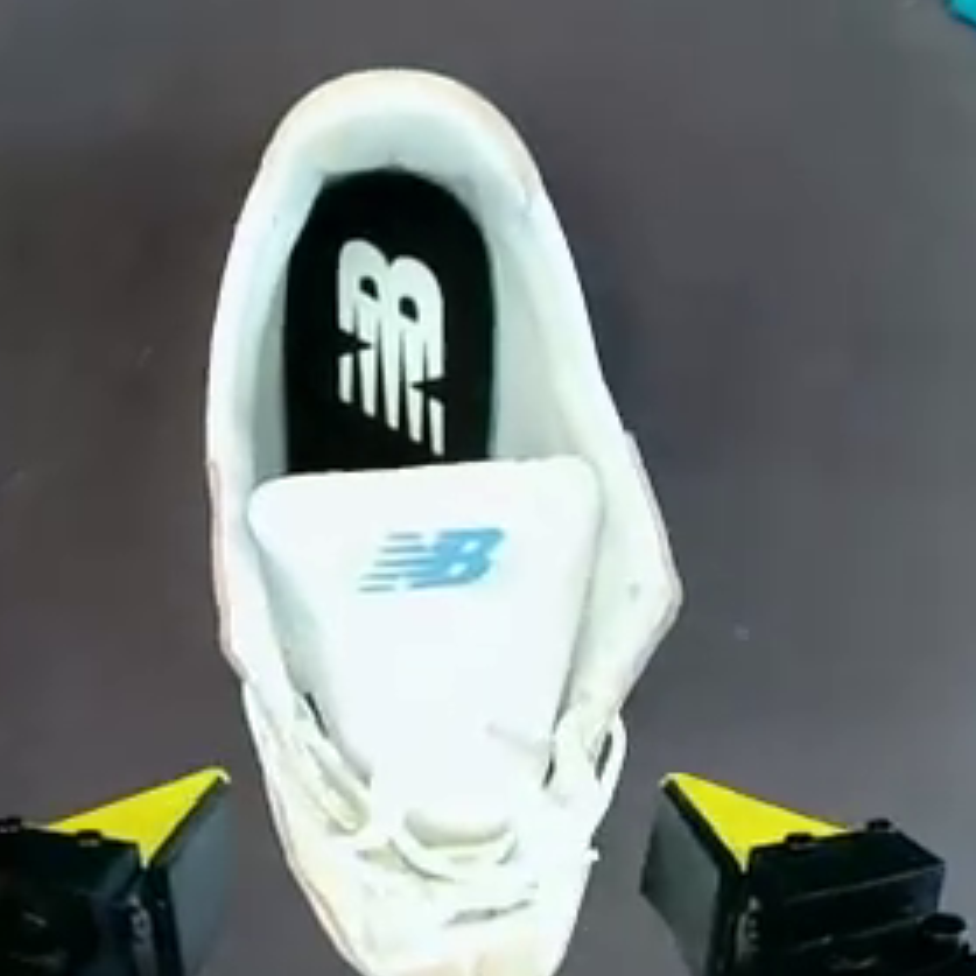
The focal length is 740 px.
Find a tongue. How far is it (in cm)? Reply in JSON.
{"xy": [425, 589], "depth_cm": 15.3}
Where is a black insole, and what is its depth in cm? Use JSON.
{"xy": [386, 292], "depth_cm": 19.7}
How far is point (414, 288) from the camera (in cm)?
19.7
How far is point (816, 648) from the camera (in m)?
0.263
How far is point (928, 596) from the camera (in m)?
0.265
